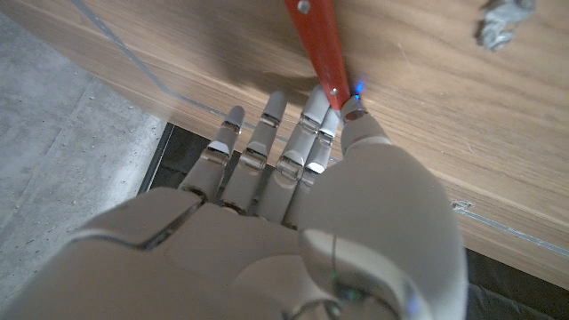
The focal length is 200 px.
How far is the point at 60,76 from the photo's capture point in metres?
0.351

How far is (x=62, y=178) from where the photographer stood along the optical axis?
1.339 feet

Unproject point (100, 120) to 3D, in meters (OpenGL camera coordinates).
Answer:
(-0.419, 0.096, -0.442)

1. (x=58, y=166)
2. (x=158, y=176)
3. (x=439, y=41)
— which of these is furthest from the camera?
(x=158, y=176)

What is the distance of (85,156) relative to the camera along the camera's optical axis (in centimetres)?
43.8

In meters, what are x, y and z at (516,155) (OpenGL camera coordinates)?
(0.136, 0.007, -0.118)

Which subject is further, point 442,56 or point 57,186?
point 57,186

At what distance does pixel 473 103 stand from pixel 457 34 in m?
0.041

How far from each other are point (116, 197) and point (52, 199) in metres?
0.145

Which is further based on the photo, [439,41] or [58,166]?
[58,166]

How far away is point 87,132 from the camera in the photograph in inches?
16.75

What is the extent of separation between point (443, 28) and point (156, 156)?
2.214ft

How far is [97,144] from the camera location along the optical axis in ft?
1.491

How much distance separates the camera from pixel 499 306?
498 millimetres

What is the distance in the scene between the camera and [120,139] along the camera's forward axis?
50.4 cm

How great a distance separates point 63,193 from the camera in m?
0.419

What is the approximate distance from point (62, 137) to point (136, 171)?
0.209 metres

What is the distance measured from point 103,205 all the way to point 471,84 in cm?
72.1

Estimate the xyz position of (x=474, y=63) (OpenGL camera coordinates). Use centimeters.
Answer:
(7.4, 3.8, -7.9)

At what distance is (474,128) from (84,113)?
23.95 inches

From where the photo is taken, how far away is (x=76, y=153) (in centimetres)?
41.9

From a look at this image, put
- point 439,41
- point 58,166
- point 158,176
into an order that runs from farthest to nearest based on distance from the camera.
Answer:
point 158,176
point 58,166
point 439,41
